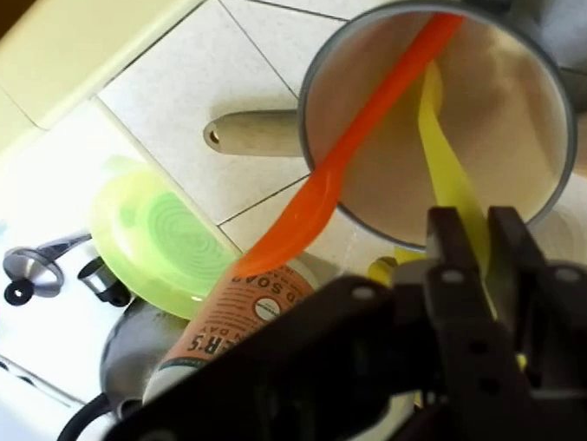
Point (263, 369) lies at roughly 10.0 cm from the camera.
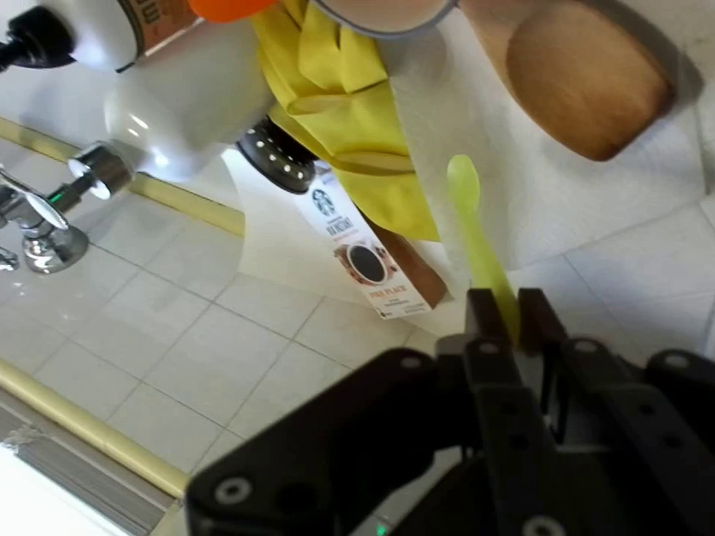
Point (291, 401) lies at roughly 53.5 cm from the camera.
